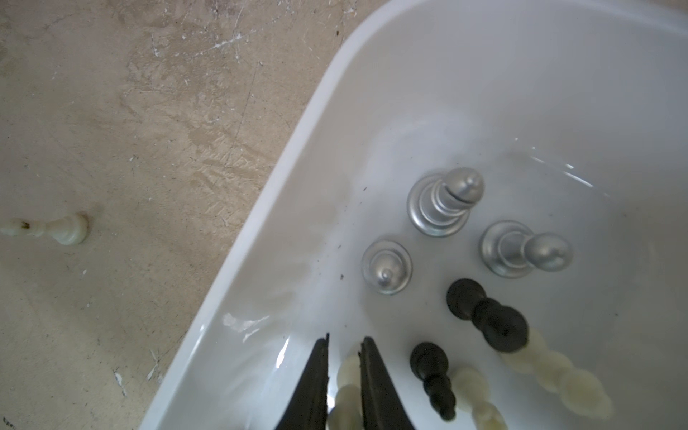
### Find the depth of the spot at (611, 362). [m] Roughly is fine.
About 0.11 meters.

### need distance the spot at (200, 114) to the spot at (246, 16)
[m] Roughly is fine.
About 0.07 meters.

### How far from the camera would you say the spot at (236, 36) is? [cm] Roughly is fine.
About 16 centimeters.

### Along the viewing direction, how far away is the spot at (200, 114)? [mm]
About 161 millimeters.

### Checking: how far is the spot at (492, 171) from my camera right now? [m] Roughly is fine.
About 0.12 meters.

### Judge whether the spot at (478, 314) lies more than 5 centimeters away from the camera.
Yes.

